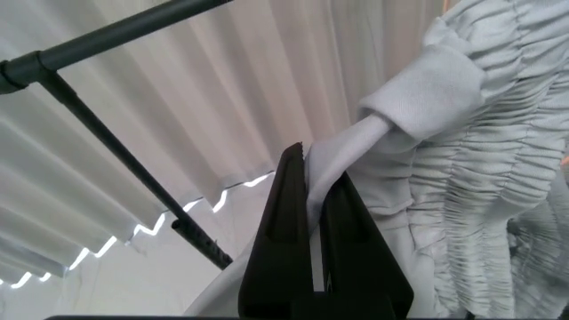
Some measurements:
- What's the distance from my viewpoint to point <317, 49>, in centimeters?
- Its depth is about 117.4 centimeters.
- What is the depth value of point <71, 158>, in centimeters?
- Roughly 122.6 centimeters from the viewpoint.
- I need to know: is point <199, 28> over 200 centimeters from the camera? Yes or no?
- no
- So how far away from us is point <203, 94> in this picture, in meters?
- 1.196 meters from the camera.
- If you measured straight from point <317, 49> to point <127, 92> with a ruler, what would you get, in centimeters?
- roughly 76.4 centimeters
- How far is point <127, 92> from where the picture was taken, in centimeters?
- The camera is 110.4 centimeters from point <127, 92>.
